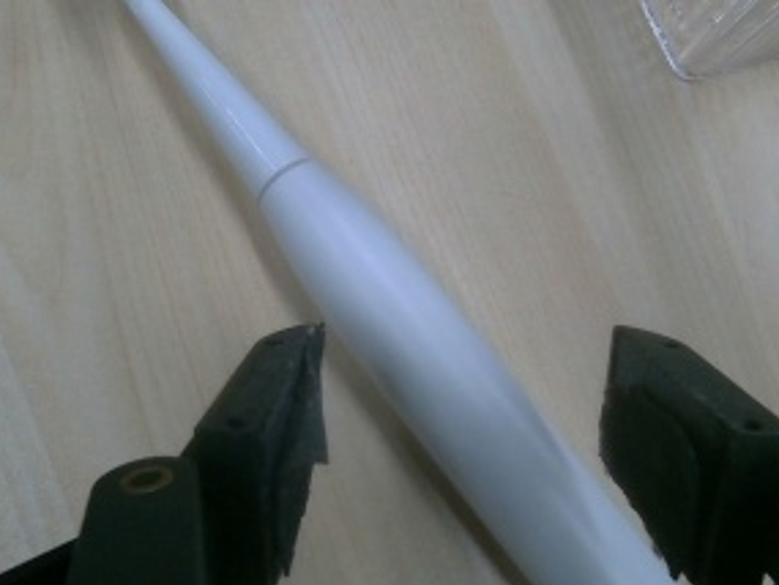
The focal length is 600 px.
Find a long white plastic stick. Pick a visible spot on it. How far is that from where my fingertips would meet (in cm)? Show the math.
Where the fingertips would meet: at (455, 362), depth ~ 11.2 cm
Long white plastic stick: at (586, 559), depth ~ 12.0 cm
Forward = object depth - fingertip depth = 12.0 - 11.2 = 0.8 cm
Right of the fingertips ~ 2.7 cm
Down from the fingertips ~ 4.0 cm
Total distance = sqrt(forward**2 + right**2 + down**2) = sqrt(0.8**2 + 2.7**2 + 4.0**2) = 4.9 cm
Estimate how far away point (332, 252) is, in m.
0.124
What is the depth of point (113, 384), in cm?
13.2
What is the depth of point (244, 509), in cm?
6.8
